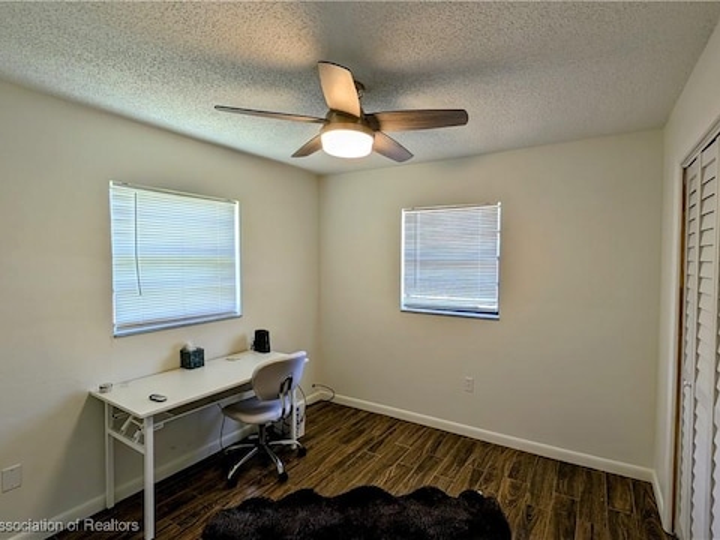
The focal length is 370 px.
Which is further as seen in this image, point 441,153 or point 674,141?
point 441,153

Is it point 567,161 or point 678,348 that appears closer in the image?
point 678,348

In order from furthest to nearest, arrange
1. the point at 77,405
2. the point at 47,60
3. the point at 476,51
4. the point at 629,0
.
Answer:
1. the point at 77,405
2. the point at 47,60
3. the point at 476,51
4. the point at 629,0

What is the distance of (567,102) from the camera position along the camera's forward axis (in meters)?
1.87

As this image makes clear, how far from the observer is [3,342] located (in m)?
2.02

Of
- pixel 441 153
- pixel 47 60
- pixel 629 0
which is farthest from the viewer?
pixel 441 153

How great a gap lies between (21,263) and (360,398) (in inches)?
107

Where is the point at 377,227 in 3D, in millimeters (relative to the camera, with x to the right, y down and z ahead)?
(189, -407, 3494)

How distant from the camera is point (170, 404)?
2111 millimetres

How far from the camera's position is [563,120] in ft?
6.95

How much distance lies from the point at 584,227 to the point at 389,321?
183 cm

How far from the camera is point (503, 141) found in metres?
2.55

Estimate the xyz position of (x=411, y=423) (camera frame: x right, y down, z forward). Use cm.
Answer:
(50, 141, 331)

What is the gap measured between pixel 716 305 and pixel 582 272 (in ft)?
4.20

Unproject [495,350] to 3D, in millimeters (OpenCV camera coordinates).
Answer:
(1119, 654, 2866)

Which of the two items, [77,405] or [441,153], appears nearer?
[77,405]

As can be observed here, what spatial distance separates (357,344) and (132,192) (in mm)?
2226

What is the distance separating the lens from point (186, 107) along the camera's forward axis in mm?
2197

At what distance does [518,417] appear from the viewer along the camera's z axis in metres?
2.78

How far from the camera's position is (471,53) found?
1.47 meters

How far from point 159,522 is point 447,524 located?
1632 millimetres

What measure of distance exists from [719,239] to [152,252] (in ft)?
9.96

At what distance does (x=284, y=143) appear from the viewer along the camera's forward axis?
2.79 m
